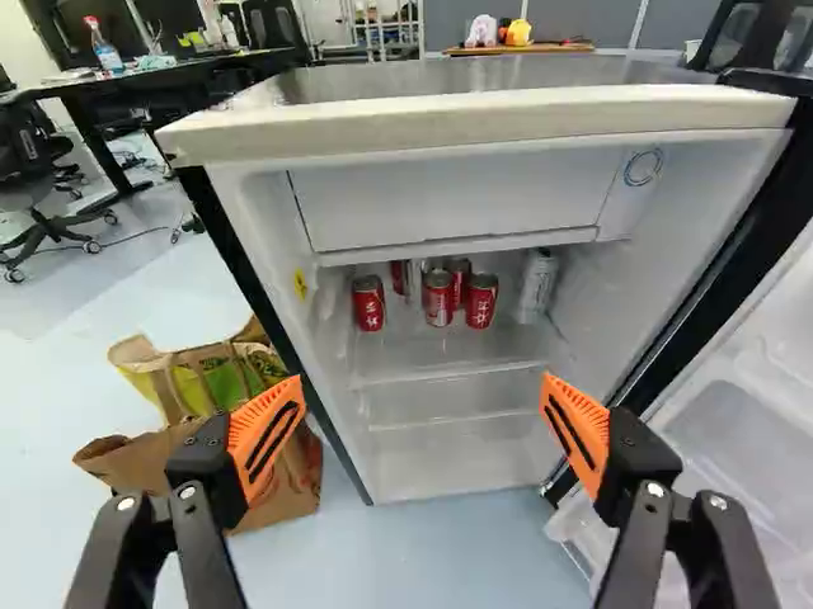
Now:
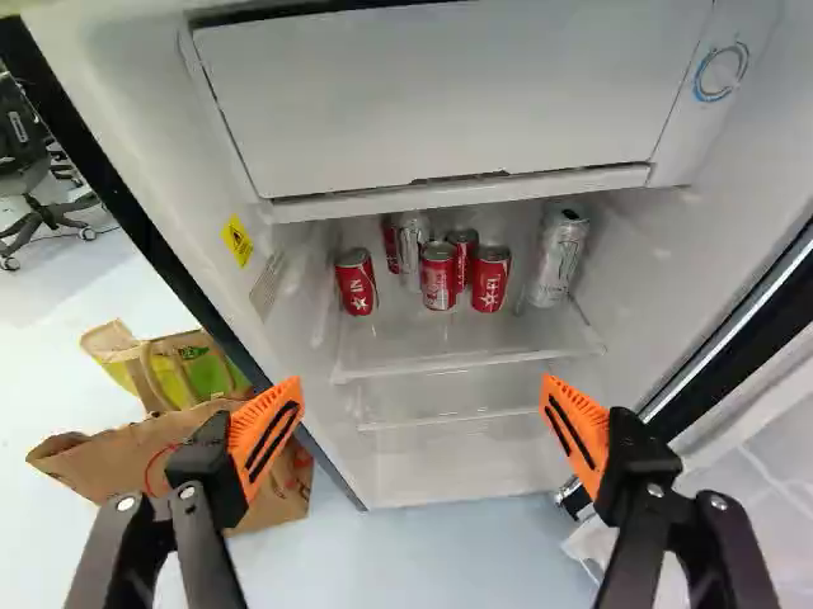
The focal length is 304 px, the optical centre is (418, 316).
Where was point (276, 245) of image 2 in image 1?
[319, 281]
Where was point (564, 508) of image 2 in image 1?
[547, 499]
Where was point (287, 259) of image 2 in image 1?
[323, 289]
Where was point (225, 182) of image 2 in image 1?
[294, 243]
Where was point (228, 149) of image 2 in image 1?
[296, 220]
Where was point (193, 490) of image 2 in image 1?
on the gripper
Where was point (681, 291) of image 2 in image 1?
[625, 316]
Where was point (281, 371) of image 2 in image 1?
[322, 378]
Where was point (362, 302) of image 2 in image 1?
[374, 320]
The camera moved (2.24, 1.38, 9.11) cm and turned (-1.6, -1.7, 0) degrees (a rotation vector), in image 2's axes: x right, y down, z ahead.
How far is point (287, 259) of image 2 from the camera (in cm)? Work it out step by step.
Same point in image 1: (323, 289)
Lens distortion: small
Corrected for the turn = (323, 289) rotated by (1.6, 1.7, 0) degrees = (333, 281)
Parallax in x = 333 - 287 = 46 px
Pixels from centre = 333 - 418 = -85 px
Depth = (focal length × move right - pixels from centre × move ahead) / parallax = (304 × 2.24 - (-85) × 9.11) / 46 = (680.96 - (-774.35)) / 46 = 1455.31 / 46 = 31.6 cm
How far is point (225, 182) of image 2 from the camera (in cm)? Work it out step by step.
Same point in image 1: (294, 243)
Lens distortion: small
Corrected for the turn = (294, 243) rotated by (1.6, 1.7, 0) degrees = (304, 235)
Parallax in x = 304 - 225 = 79 px
Pixels from centre = 304 - 418 = -114 px
Depth = (focal length × move right - pixels from centre × move ahead) / parallax = (304 × 2.24 - (-114) × 9.11) / 79 = (680.96 - (-1038.54)) / 79 = 1719.5 / 79 = 21.8 cm
